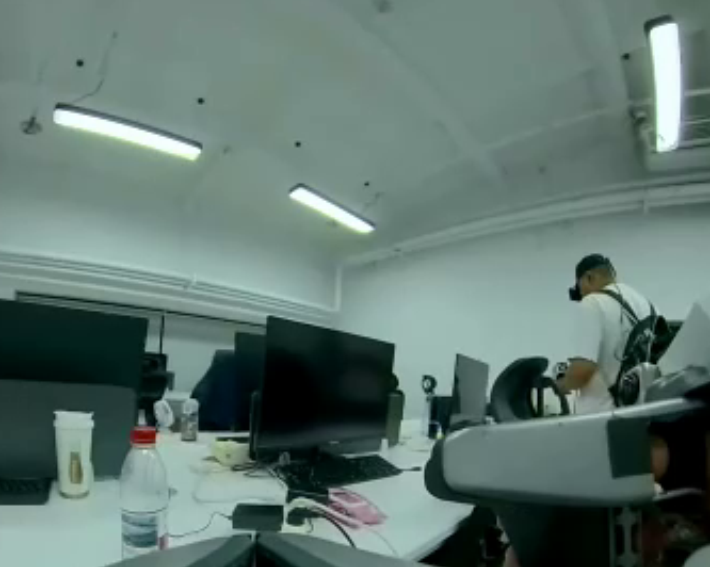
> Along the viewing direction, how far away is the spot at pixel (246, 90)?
About 8.6 feet.
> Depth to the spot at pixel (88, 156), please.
About 8.9 feet.
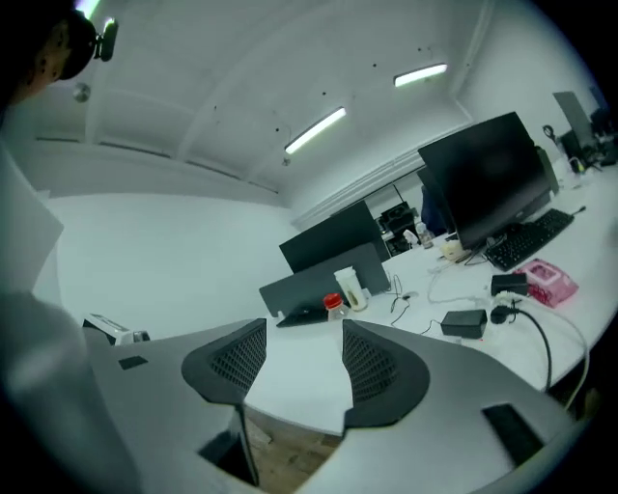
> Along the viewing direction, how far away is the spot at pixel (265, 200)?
About 10.2 feet.
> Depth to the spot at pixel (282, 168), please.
About 10.6 feet.
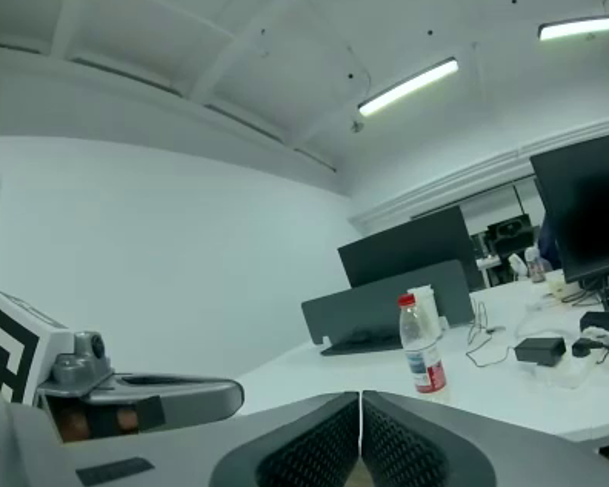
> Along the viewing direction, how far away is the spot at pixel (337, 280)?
About 9.5 feet.
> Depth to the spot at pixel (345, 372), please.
About 2.2 feet.
